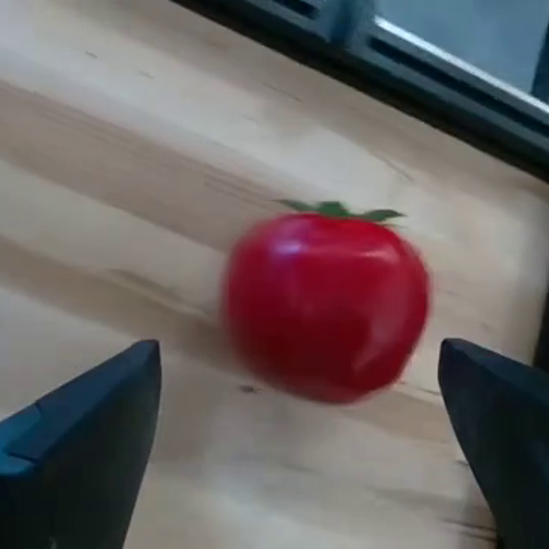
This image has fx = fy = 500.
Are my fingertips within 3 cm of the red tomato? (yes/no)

No

